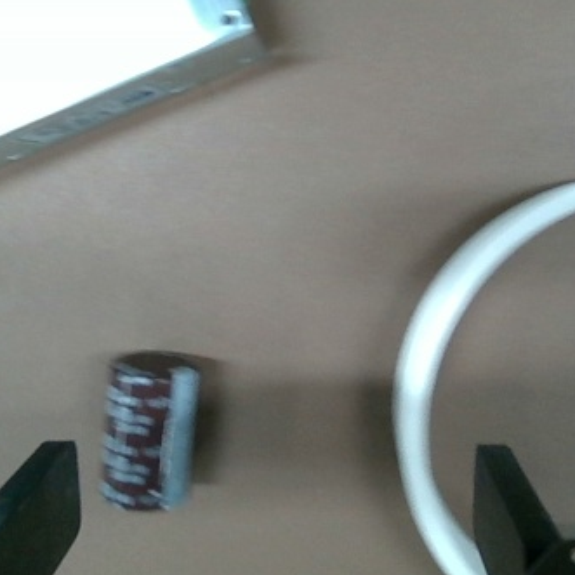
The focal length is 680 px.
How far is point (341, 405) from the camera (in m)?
0.240
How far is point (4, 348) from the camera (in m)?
0.245
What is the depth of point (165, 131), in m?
0.237
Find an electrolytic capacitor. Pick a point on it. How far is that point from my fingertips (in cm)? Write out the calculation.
Where the fingertips would meet: at (276, 480), depth ≈ 16.4 cm
Electrolytic capacitor: at (152, 429), depth ≈ 21.6 cm
Ahead = object depth − fingertip depth = 21.6 − 16.4 = 5.2 cm
Right of the fingertips ≈ -4.3 cm
Down from the fingertips ≈ 0.3 cm
Distance = √(ahead² + right² + down²) = √(5.2² + (-4.3)² + 0.3²) = 6.8 cm
